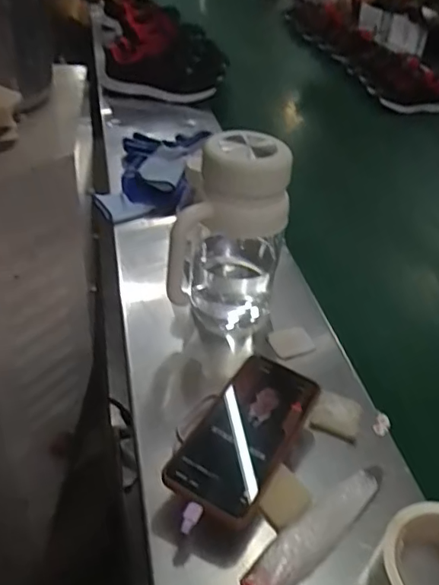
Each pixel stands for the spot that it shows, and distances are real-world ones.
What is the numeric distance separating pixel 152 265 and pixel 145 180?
5.28 inches

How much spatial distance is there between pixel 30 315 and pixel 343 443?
14.13 inches

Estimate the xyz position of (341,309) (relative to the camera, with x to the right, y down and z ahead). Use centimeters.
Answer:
(26.6, 3.7, 113.5)

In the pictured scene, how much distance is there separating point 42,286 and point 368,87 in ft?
3.543

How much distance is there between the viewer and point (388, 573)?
0.368 m

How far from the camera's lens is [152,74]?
1.166 metres

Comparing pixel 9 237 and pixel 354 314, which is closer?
pixel 9 237

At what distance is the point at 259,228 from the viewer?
0.529m

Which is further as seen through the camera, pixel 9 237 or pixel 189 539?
pixel 9 237

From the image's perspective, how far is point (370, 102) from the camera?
4.332 ft

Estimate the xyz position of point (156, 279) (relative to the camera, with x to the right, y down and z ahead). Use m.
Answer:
(-0.103, -0.022, 0.866)

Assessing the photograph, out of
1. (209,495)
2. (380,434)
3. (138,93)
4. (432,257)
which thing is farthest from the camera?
(138,93)

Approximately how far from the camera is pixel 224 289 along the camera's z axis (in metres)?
0.578

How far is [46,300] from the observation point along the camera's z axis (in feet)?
1.932

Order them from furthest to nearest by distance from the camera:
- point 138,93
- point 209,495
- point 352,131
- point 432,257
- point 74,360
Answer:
1. point 352,131
2. point 138,93
3. point 432,257
4. point 74,360
5. point 209,495

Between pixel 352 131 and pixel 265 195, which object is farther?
pixel 352 131

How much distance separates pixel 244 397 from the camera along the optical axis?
18.74 inches

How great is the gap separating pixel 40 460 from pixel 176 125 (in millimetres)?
729

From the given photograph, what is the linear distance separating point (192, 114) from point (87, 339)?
68.8 centimetres

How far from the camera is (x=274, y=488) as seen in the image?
458mm

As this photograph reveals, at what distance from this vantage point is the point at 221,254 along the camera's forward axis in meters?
0.614

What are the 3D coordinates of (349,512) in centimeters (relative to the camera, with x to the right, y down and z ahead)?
(10.8, 18.2, 43.0)

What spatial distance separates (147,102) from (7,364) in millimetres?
787
